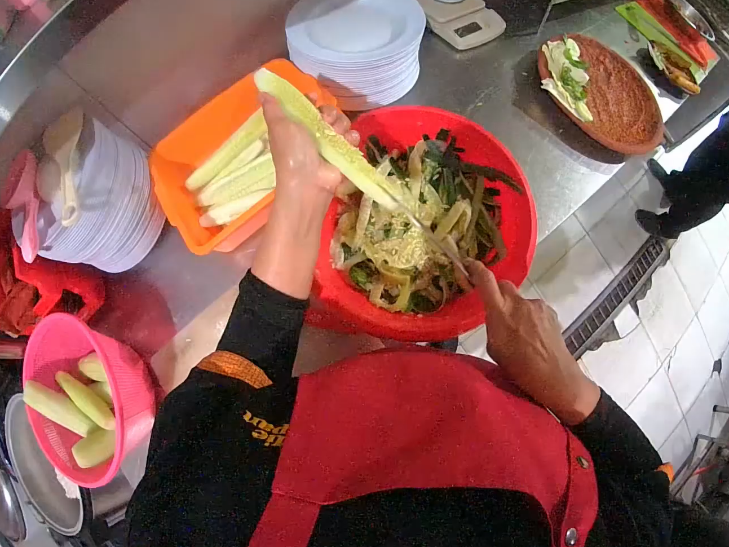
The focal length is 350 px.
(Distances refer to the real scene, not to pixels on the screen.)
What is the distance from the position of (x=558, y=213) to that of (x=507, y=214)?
173 mm

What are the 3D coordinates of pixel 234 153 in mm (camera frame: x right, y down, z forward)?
(-223, -207, 542)

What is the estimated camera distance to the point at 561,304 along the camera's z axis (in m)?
1.344

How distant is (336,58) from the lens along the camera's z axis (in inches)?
18.74

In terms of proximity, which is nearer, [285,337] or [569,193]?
[285,337]

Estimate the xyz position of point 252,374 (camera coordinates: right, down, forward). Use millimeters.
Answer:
(-107, 96, 312)

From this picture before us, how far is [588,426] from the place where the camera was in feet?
0.880

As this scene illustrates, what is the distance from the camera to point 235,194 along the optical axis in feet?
1.766

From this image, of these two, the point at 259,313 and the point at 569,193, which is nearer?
the point at 259,313

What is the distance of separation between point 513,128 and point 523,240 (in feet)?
0.970

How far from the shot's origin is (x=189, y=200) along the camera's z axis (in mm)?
522

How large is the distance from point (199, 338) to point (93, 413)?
0.793ft

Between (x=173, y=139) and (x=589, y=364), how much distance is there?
164.9cm

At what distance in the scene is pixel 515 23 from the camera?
0.598m

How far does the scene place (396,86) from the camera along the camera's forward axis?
1.773 feet

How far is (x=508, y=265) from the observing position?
1.400 feet

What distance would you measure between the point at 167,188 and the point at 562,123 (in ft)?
2.414

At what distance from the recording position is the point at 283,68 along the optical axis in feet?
1.591

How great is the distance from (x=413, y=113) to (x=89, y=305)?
65.7 cm

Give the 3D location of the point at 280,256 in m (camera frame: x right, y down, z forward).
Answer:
(-0.077, -0.016, 0.312)
